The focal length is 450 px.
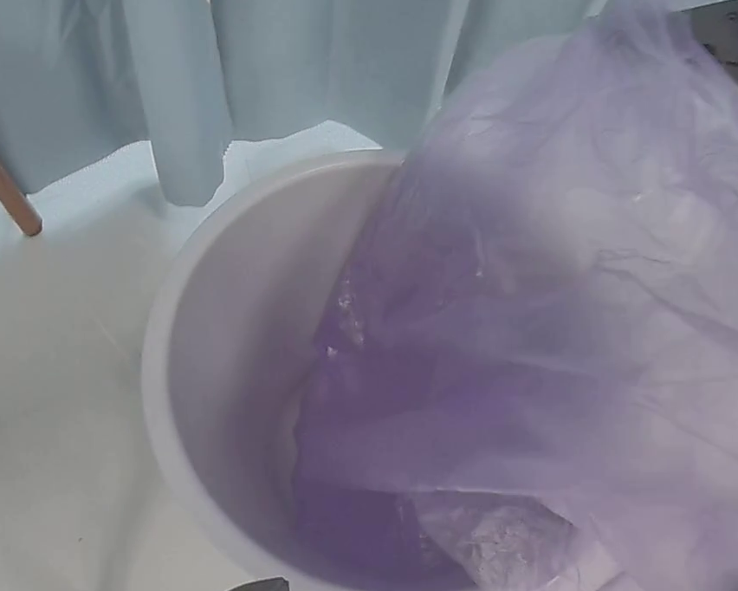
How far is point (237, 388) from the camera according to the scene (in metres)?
0.259

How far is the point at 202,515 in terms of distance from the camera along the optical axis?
0.148 meters

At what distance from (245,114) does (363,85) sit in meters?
0.129

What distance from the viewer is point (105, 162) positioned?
541 millimetres

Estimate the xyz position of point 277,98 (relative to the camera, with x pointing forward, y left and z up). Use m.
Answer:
(0.481, 0.104, 0.210)

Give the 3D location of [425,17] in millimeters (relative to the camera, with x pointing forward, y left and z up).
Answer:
(387, -40, 257)

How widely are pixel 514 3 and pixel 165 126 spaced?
382mm

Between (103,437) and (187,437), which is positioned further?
(103,437)

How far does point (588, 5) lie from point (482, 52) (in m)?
0.139

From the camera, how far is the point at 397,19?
40.7cm

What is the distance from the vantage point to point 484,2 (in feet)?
1.518

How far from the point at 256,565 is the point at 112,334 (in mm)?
367

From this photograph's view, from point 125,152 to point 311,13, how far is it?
293 millimetres

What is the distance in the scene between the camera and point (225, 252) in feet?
0.724

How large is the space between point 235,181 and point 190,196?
100 millimetres

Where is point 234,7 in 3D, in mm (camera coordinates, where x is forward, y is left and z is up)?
(376, 130, 254)

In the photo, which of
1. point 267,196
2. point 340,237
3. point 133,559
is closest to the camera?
point 267,196

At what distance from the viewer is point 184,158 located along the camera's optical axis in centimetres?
40.8

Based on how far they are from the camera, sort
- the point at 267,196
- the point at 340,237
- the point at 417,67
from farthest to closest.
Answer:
1. the point at 417,67
2. the point at 340,237
3. the point at 267,196

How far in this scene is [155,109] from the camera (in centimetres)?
35.7

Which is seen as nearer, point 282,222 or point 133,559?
point 282,222

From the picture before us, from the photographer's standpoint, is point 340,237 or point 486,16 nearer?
point 340,237

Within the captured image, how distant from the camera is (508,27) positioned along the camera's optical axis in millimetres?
476
